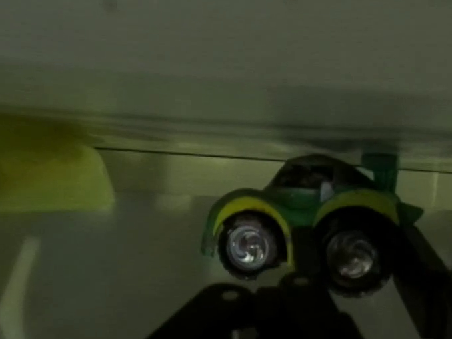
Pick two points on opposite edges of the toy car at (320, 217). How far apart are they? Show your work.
True size ≈ 6.4 cm
Endpoints: (216, 202), (399, 229)
Size in the image = √((399 − 216)² + (229 − 202)²) = 185 px
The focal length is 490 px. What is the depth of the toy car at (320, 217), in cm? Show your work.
Distance from the camera = focal length × true size / size in the image = 490 × 6.4 / 185 = 17.0 cm
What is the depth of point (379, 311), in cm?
29.5
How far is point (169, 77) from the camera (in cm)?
5.7
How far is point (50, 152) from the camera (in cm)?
13.9
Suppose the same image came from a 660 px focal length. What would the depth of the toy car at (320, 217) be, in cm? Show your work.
Distance from the camera = focal length × true size / size in the image = 660 × 6.4 / 185 = 22.8 cm
